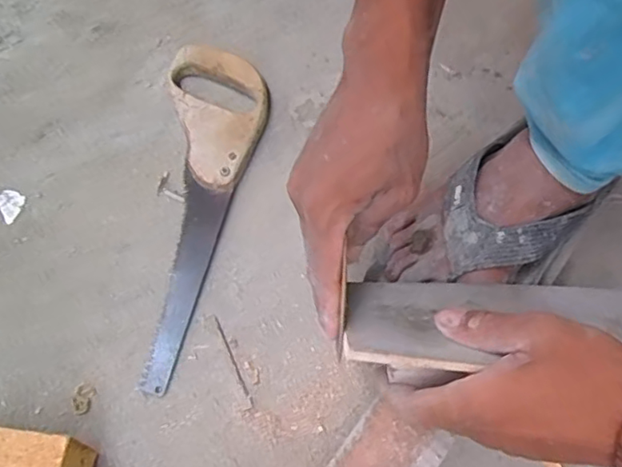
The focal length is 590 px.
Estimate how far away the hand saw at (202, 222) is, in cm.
51.1
